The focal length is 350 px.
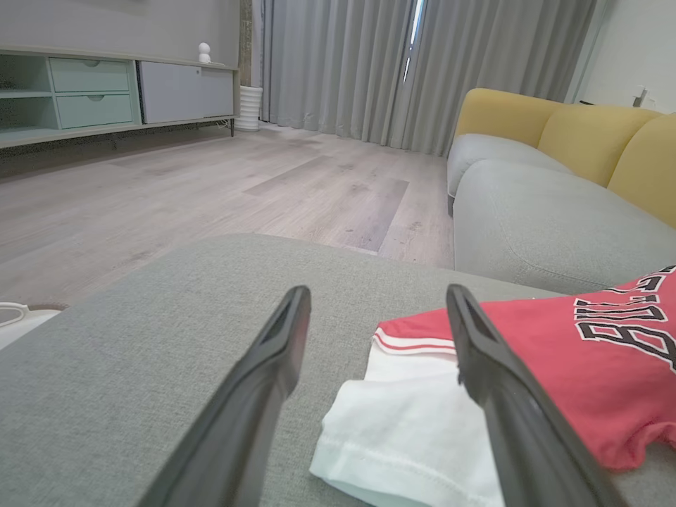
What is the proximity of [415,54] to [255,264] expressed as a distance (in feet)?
11.49

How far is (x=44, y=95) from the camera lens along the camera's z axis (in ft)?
4.94

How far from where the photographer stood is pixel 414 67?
10.708 ft

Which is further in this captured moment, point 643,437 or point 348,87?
point 348,87

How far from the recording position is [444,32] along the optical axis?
10.119 feet

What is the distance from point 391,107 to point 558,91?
1.55m

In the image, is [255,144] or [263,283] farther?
[255,144]

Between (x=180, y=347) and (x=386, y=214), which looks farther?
(x=386, y=214)

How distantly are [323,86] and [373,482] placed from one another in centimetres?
383.4

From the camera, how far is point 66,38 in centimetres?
187.0

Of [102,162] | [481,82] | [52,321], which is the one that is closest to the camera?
[52,321]

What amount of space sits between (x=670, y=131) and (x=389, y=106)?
2.67 meters

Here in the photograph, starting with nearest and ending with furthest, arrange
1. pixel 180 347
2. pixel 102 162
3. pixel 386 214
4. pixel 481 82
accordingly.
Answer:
pixel 180 347 < pixel 386 214 < pixel 102 162 < pixel 481 82

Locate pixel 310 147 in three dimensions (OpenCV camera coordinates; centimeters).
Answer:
(-21.8, -86.0, 288.7)

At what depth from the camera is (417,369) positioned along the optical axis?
0.22 metres

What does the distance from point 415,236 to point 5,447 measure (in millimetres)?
1392

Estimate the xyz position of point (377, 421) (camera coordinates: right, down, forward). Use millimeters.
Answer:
(21, 92, 182)

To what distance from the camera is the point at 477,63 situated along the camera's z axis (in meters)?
3.10

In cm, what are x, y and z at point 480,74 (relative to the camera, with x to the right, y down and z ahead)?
(132.3, -166.4, 312.6)

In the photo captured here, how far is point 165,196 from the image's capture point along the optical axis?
1.55m

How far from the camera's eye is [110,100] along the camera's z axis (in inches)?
70.68

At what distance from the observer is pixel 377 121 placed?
3.53 meters

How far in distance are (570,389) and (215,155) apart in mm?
2386
